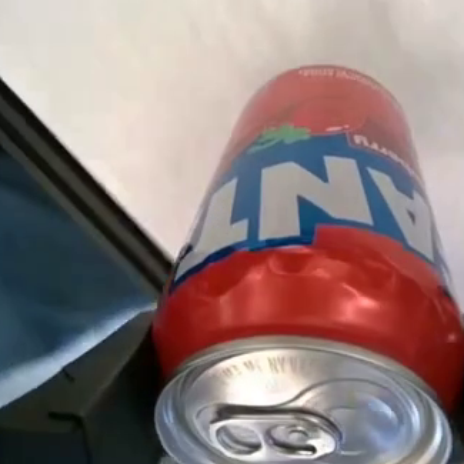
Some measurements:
planar TCP move to the red soda can at (311, 271) (centimeters)	left 0.4, up 2.5
the red soda can at (311, 271) camera range (centimeters)	7.8
